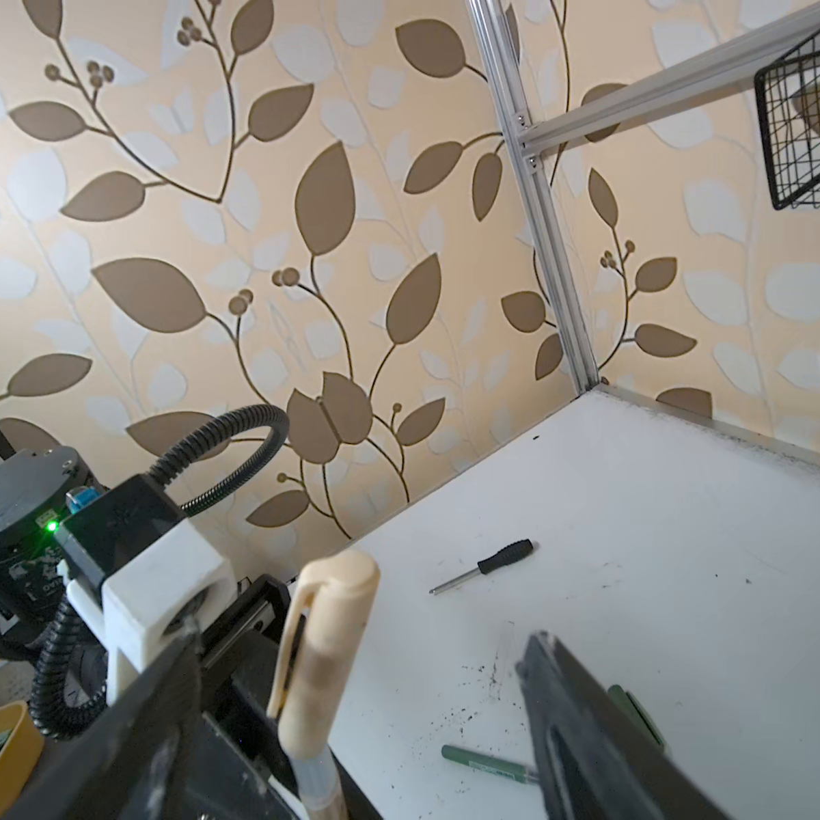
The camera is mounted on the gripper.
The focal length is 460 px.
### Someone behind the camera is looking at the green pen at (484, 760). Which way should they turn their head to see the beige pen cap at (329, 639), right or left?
left

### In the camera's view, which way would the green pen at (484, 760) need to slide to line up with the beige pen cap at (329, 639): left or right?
left

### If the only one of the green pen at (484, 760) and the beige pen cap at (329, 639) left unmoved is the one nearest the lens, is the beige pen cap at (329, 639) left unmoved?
yes

